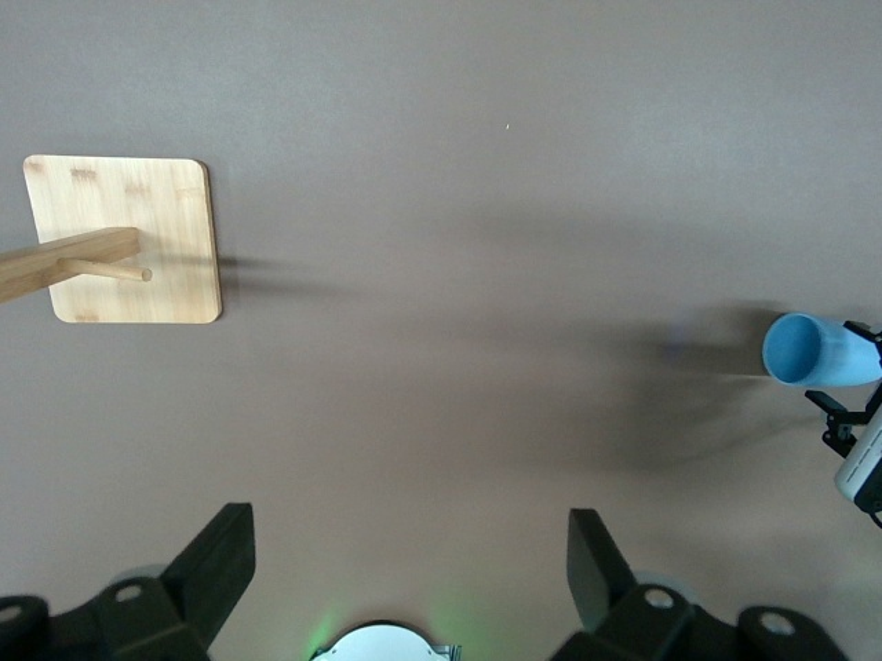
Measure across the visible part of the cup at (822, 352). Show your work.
True span ≈ 7.1 cm
Edges: (822, 318), (822, 386)
Span in the image = 386 - 318 = 68 px
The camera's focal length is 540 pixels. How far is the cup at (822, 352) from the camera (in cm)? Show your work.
Depth = focal length × true span / span in the image = 540 × 7.1 / 68 = 56.4 cm
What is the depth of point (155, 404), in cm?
57.9
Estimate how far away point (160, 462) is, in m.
0.60
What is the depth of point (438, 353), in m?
0.59
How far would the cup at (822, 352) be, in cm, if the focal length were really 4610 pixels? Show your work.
Depth = focal length × true span / span in the image = 4610 × 7.1 / 68 = 481.3 cm
